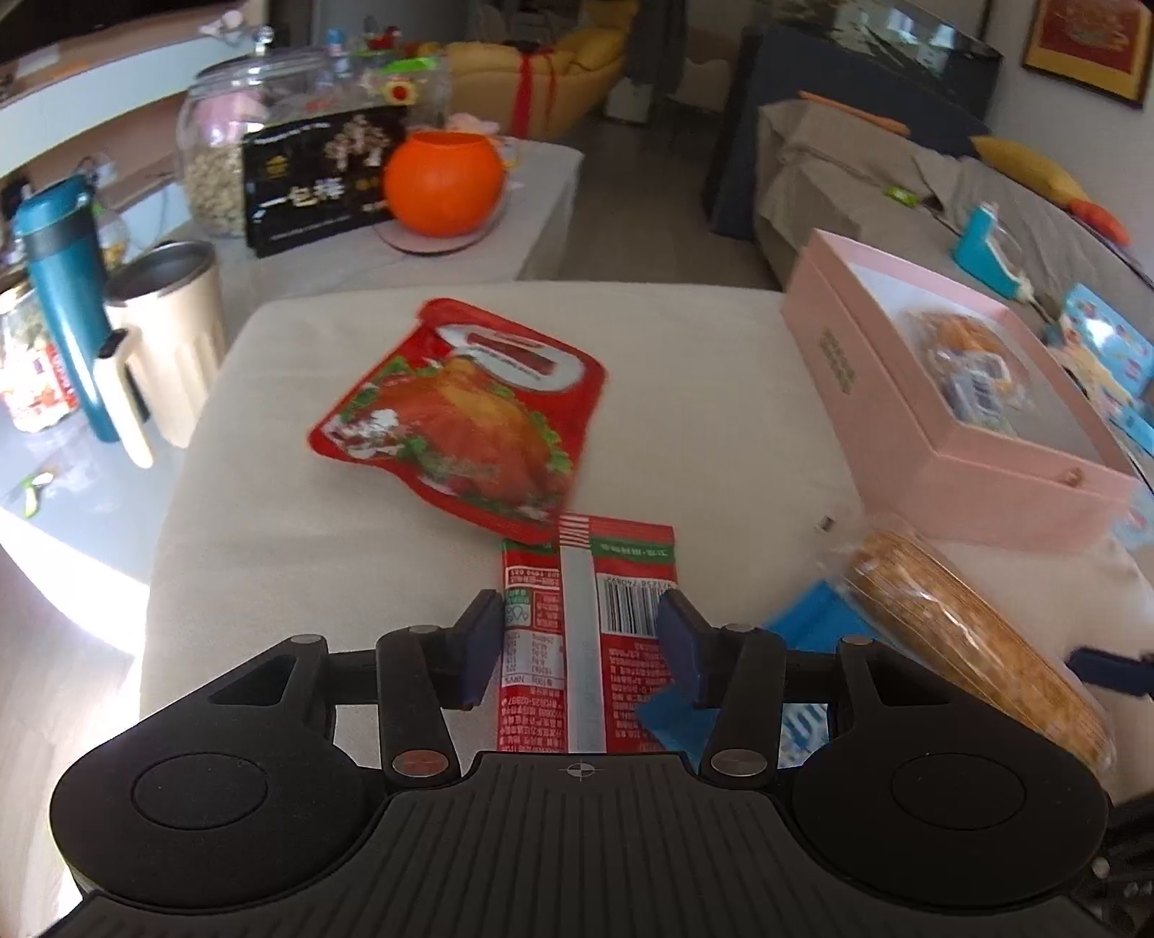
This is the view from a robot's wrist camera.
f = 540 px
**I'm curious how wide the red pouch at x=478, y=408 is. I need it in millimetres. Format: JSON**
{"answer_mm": 93}

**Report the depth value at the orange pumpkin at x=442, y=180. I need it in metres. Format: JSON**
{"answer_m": 0.544}

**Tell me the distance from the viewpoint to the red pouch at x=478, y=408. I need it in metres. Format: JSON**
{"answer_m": 0.206}

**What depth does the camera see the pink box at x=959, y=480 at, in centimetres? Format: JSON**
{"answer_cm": 19.1}

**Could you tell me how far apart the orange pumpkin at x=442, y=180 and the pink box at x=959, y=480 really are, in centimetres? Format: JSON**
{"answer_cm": 58.8}

